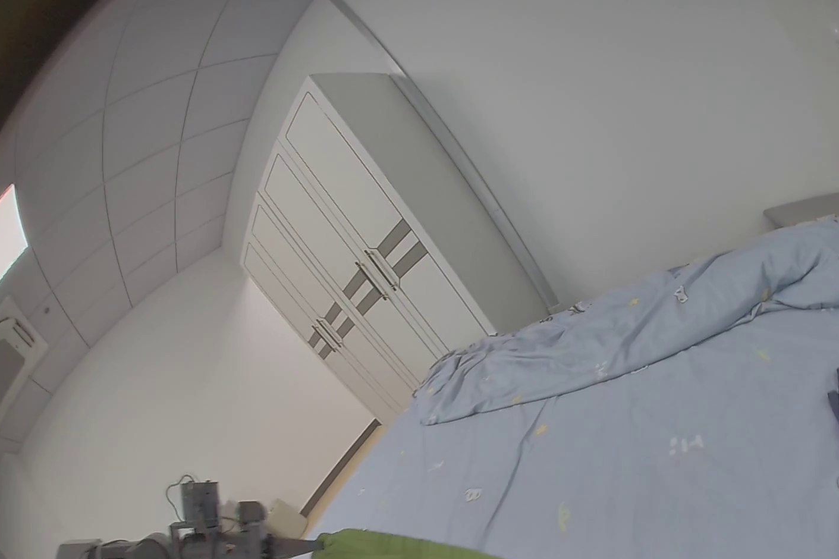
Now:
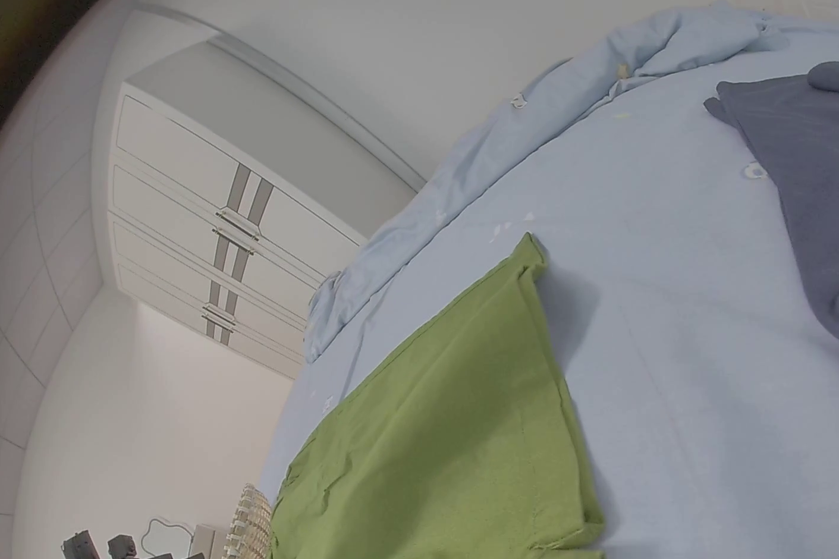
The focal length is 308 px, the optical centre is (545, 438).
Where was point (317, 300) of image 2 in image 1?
[439, 368]
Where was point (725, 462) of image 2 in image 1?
out of view
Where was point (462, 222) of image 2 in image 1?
[626, 394]
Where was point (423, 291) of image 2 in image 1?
[597, 449]
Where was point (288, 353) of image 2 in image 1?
[379, 389]
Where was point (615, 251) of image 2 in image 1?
[762, 514]
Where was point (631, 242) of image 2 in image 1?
[772, 512]
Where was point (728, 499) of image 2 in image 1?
out of view
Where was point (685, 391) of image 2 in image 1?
out of view
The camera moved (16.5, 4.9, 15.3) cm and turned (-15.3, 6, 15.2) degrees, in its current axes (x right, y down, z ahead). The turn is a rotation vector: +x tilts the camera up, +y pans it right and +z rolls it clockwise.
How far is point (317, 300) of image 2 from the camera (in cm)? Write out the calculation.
Same point in image 1: (439, 368)
Lens distortion: too large to triangulate
Depth by eye ≈ 88.0 cm
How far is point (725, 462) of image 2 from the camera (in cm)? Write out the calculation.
Same point in image 1: out of view, so can't triangulate
Depth by eye ≈ 9.0 cm
